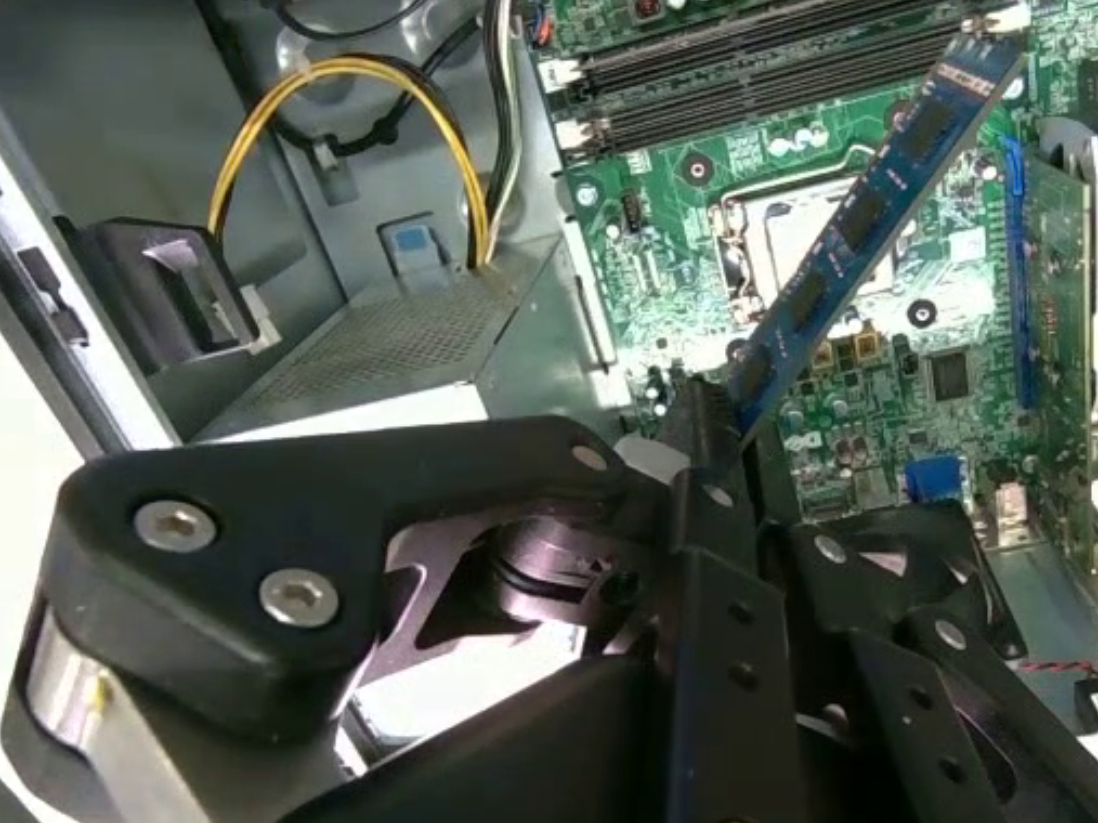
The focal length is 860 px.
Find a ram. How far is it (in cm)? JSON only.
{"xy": [889, 187], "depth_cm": 14.7}
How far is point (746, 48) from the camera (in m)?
0.295
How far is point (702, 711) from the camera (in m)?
0.076
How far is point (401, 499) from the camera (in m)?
0.088
